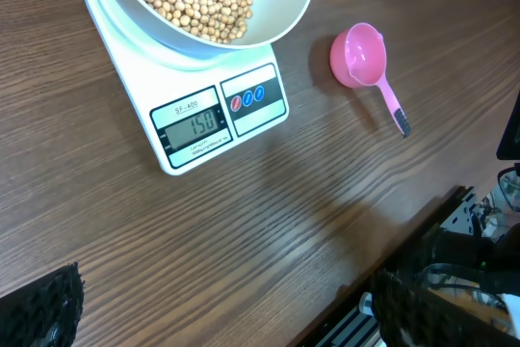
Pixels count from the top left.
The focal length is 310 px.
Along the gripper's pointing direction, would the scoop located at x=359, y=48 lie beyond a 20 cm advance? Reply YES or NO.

YES

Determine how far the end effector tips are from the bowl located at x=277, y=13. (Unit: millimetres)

~224 mm

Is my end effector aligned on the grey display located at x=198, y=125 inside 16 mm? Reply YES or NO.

NO

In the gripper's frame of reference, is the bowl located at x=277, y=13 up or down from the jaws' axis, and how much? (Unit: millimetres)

Up: 78 mm

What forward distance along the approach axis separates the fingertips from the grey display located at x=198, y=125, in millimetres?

~200 mm

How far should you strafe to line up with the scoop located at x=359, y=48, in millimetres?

Right: 155 mm

